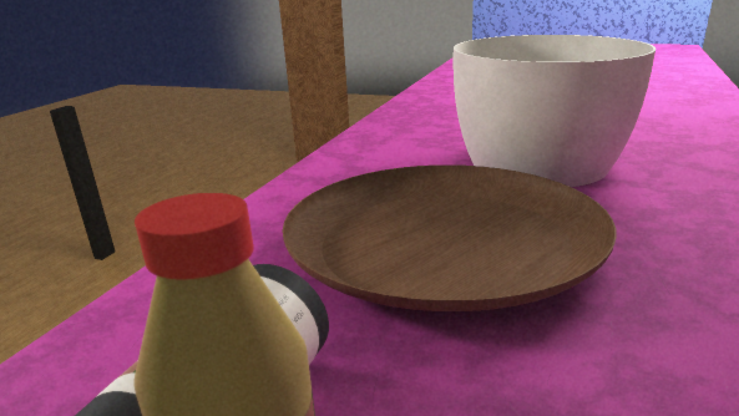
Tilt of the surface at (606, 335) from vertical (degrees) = 90
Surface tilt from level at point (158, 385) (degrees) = 68
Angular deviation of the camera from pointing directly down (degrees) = 68
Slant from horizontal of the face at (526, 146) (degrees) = 75
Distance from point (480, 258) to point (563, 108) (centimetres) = 19.9
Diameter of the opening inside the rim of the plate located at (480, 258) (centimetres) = 27.7
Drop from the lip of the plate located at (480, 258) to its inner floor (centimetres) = 2.4
